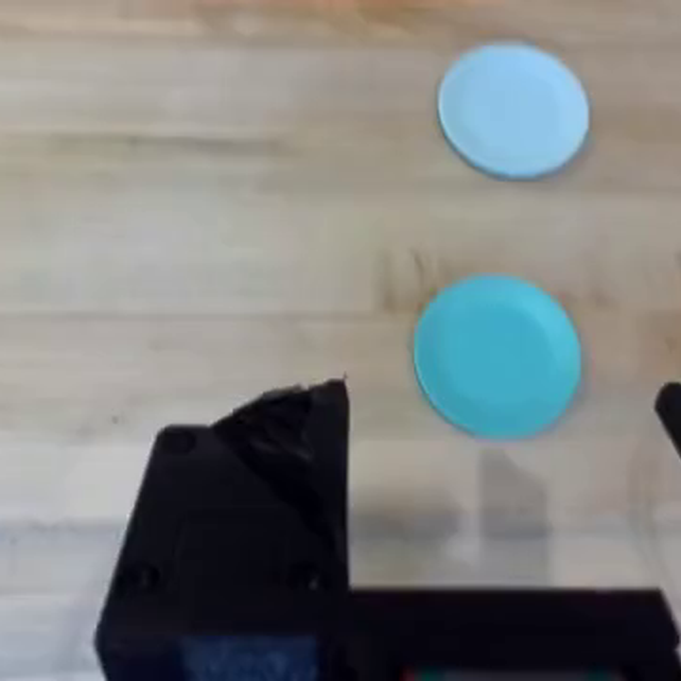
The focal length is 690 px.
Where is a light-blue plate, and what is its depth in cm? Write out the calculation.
Position in the image: (494, 339)
Edges: (415, 356), (579, 356)
Apparent span = 579 - 415 = 164 px
Actual span ≈ 11.3 cm
Depth = focal length × actual span / apparent span = 690 × 11.3 / 164 = 47.5 cm
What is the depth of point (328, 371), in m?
0.466
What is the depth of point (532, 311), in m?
0.479
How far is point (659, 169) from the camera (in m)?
0.522
